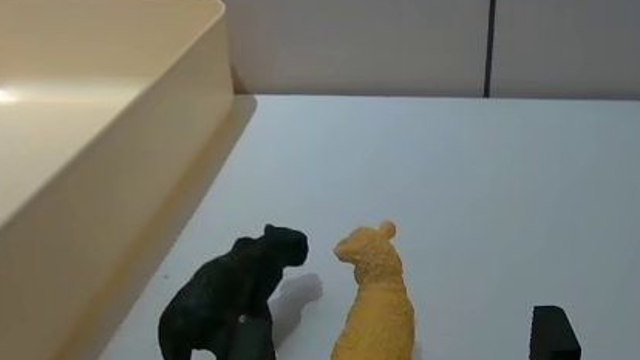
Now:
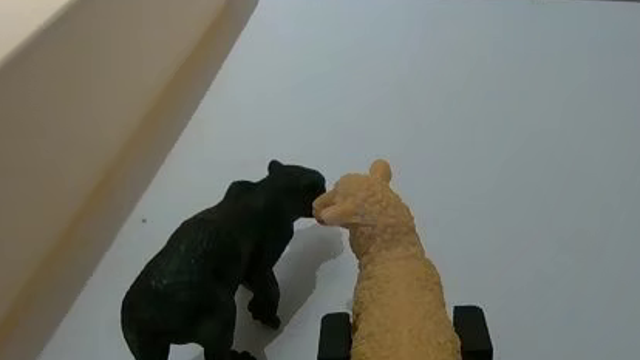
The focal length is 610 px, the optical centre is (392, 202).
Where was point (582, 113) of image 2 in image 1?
[516, 186]
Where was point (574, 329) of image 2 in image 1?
[499, 345]
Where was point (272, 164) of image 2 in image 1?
[267, 227]
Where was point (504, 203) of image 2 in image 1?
[451, 256]
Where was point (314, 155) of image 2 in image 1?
[301, 225]
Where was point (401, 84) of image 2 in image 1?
[372, 168]
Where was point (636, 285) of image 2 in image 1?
hidden
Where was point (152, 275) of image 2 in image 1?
[181, 299]
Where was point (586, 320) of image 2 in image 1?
[510, 339]
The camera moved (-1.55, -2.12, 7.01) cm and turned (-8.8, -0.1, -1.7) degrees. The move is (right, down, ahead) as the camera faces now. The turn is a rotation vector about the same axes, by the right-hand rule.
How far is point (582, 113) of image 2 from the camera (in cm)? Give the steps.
Same point in image 1: (516, 186)
Lens distortion: small
With the camera's turn undone = (516, 186) rotated by (8.8, 0.1, 1.7) degrees = (521, 95)
Shift in x = 521 - 582 = -61 px
Pixels from centre = 521 - 392 = 129 px
Depth = (focal length * move right - pixels from centre * move ahead) / shift = (610 * (-1.55) - 129 * 7.01) / (-61) = (-945.5 - 904.29) / (-61) = -1849.79 / (-61) = 30.3 cm
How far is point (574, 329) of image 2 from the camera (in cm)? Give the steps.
Same point in image 1: (499, 345)
Lens distortion: small
With the camera's turn undone = (499, 345) rotated by (8.8, 0.1, 1.7) degrees = (495, 252)
Shift in x = 495 - 574 = -79 px
Pixels from centre = 495 - 392 = 103 px
Depth = (focal length * move right - pixels from centre * move ahead) / shift = (610 * (-1.55) - 103 * 7.01) / (-79) = (-945.5 - 722.03) / (-79) = -1667.53 / (-79) = 21.1 cm
